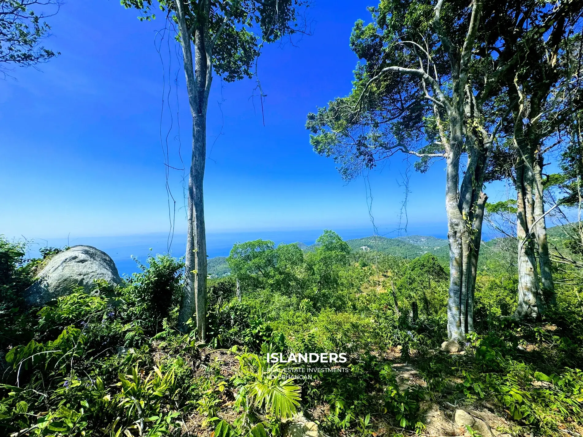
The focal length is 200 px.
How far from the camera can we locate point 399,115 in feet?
22.0

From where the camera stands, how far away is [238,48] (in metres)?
5.13

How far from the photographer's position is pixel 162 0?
156 inches

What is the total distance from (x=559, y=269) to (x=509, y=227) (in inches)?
84.4

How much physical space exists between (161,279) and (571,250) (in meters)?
12.1

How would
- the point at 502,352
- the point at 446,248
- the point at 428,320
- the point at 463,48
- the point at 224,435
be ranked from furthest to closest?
1. the point at 446,248
2. the point at 428,320
3. the point at 463,48
4. the point at 502,352
5. the point at 224,435

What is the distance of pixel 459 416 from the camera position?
2.15 metres

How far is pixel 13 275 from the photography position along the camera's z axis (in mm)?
4859

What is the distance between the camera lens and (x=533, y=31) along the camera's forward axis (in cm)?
390

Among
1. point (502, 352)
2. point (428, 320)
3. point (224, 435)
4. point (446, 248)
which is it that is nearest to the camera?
point (224, 435)

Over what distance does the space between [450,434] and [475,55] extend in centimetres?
746

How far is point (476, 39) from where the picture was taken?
4594 mm

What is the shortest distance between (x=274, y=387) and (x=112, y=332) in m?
2.94

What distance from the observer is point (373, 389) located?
9.49ft

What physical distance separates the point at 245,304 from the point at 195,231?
2297 millimetres

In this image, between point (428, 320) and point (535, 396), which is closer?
point (535, 396)

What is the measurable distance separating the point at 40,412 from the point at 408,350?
5.57 m

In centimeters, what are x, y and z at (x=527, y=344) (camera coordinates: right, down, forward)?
(428, 228, 357)

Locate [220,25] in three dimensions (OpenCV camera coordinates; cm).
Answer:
(-153, -416, 421)

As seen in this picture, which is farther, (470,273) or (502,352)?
(470,273)

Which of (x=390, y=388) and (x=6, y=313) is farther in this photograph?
(x=6, y=313)

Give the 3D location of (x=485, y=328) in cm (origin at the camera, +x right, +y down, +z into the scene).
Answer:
(482, 275, 488)

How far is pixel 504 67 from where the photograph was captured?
3.75 meters
